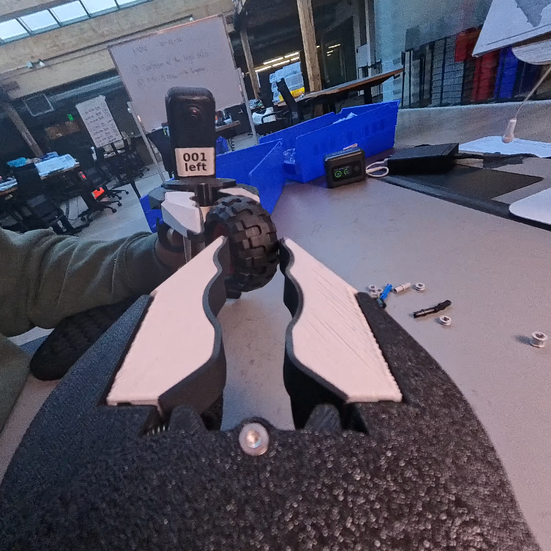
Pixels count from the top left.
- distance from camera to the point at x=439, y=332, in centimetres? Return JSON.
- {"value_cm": 22.2}
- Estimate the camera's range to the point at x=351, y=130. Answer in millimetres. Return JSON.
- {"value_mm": 610}
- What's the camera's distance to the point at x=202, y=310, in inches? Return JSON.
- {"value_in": 3.4}
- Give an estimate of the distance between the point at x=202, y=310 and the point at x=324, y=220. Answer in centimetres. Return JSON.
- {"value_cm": 38.2}
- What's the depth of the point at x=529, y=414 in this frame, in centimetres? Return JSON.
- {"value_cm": 16.6}
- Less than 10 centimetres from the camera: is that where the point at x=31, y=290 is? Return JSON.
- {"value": false}
